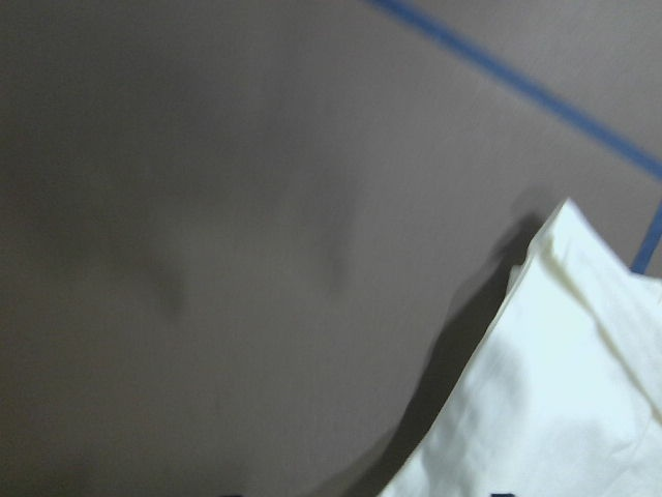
What's the depth to the point at (211, 339), in cm? Leave out the unit.
Answer: 23.9
How far does the point at (22, 372) lie from the point of view of this shot, in cm? Leave out the unit.
Answer: 22.4
depth of the point at (106, 198)
Report lengths in cm. Leave out the unit.
Answer: 22.9
